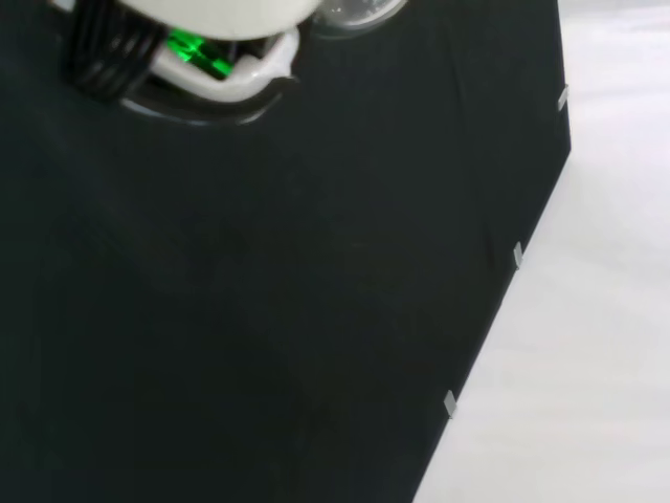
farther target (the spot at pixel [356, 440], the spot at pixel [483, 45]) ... spot at pixel [483, 45]
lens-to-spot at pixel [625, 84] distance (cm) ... 110.9
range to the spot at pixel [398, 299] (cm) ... 65.9
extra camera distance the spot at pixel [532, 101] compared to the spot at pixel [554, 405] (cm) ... 12.7
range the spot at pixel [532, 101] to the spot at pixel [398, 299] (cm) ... 40.4
